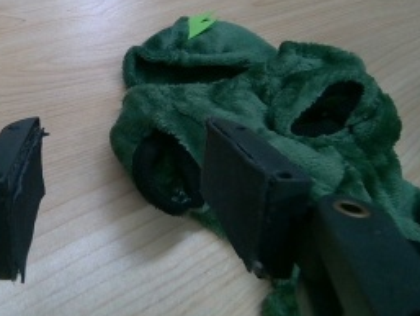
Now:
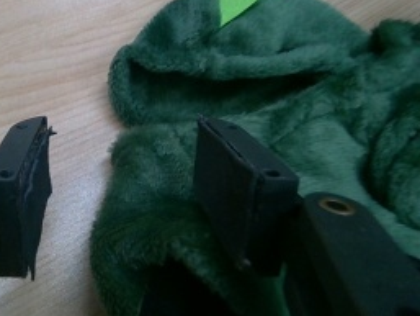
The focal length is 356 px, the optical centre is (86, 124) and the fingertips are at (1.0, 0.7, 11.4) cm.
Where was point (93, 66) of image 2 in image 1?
[113, 62]
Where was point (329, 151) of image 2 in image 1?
[246, 104]
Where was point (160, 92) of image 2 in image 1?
[152, 74]
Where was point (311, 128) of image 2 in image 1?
[236, 92]
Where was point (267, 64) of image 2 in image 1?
[212, 58]
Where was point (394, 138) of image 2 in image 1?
[281, 98]
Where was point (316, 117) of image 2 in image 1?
[240, 87]
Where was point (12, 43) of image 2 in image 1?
[64, 46]
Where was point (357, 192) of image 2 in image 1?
[259, 124]
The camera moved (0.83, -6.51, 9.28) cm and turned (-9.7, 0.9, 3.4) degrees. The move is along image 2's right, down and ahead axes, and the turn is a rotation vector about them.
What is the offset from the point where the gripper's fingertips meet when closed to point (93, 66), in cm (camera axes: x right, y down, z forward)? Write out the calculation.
In image 1: (113, 62)
Lens distortion: small
Without the rotation = (113, 62) rotated by (9.7, -0.9, -3.4) degrees = (103, -4)
Disparity in y = -4 − 66 = -70 px
Pixels from centre = -4 − 124 = -128 px
Depth = (focal length × move down − pixels from centre × move ahead) ÷ disparity = (356 × (-6.51) − (-128) × 9.28) ÷ (-70) = (-2317.56 − (-1187.84)) ÷ (-70) = -1129.72 ÷ (-70) = 16.1 cm
Right of the camera = (x − centre x) × depth ÷ focal length = (93 − 86) × 16.1 ÷ 356 = 0.3 cm
Down from the camera = (y − centre y) × depth ÷ focal length = (66 − 124) × 16.1 ÷ 356 = -2.6 cm
From the fingertips = (right, down, depth) − fingertips = (0.3, -2.6, 16.1) − (1.0, 0.7, 11.4) = (-0.7, -3.3, 4.7) cm
Between the fingers? no
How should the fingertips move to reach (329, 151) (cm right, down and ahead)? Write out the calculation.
In image 1: (246, 104)
Lens distortion: small
Without the rotation = (246, 104) rotated by (9.7, -0.9, -3.4) degrees = (240, 33)
Disparity in y = 33 − 151 = -118 px
Pixels from centre = 33 − 124 = -91 px
Depth = (focal length × move down − pixels from centre × move ahead) ÷ disparity = (356 × (-6.51) − (-91) × 9.28) ÷ (-118) = (-2317.56 − (-844.48)) ÷ (-118) = -1473.08 ÷ (-118) = 12.5 cm
Right of the camera = (x − centre x) × depth ÷ focal length = (329 − 86) × 12.5 ÷ 356 = 8.5 cm
Down from the camera = (y − centre y) × depth ÷ focal length = (151 − 124) × 12.5 ÷ 356 = 0.9 cm
From the fingertips = (right, down, depth) − fingertips = (8.5, 0.9, 12.5) − (1.0, 0.7, 11.4) = (7.5, 0.2, 1.1) cm
Between the fingers? no
